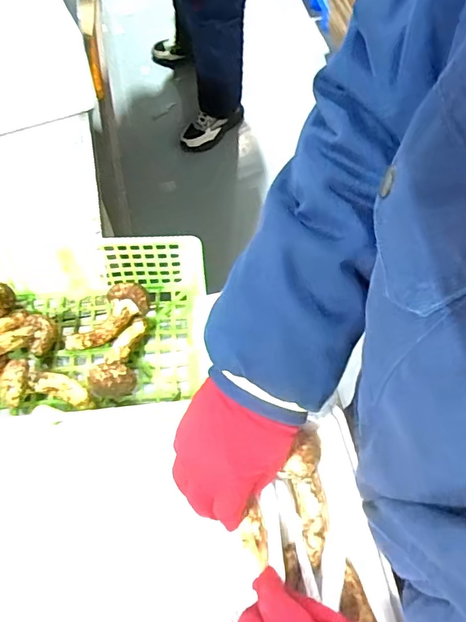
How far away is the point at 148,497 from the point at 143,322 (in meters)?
0.195

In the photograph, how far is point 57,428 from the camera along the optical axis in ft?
1.498

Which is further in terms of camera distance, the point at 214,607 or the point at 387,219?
the point at 214,607

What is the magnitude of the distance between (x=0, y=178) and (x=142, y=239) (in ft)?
1.033

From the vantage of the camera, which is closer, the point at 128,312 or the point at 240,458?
the point at 240,458

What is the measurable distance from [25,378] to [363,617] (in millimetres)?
380

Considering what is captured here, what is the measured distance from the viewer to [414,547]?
0.622ft

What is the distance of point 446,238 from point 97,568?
492mm

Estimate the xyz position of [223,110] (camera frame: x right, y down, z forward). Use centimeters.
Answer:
(-3.3, -69.6, 163.7)

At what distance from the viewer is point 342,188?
304 millimetres

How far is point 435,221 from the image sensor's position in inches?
6.41

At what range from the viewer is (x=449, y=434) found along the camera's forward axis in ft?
0.547

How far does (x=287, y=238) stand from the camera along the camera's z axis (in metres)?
0.310

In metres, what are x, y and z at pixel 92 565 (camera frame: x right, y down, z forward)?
(-0.146, 0.265, 0.491)

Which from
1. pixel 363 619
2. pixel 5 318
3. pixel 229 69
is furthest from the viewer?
pixel 229 69

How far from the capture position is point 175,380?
54.9 cm

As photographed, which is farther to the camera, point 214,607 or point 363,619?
point 214,607

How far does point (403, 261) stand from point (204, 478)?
238mm

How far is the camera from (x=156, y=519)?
0.520 meters

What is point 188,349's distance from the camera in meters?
0.563

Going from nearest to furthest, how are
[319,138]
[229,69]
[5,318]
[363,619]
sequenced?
[319,138] → [363,619] → [5,318] → [229,69]

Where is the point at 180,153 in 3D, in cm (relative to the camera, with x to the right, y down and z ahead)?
(-18.7, -56.3, 168.4)

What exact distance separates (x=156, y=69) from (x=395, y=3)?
178.0cm
